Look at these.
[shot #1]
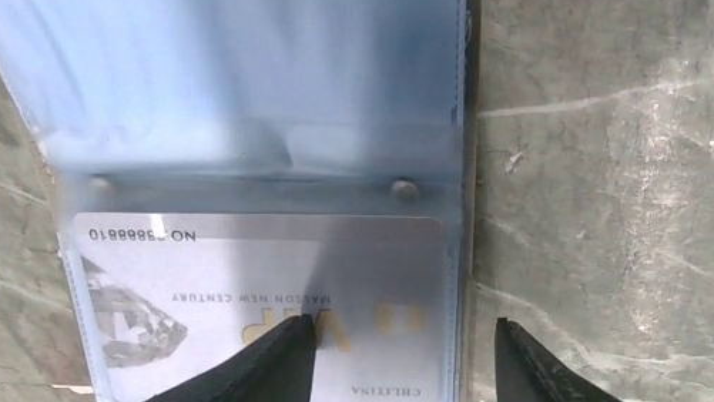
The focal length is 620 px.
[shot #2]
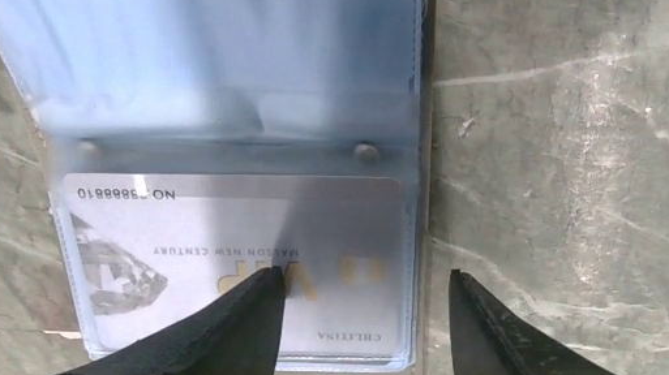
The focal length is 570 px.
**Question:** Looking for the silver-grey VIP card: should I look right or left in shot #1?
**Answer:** left

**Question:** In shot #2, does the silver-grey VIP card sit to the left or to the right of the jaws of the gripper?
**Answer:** left

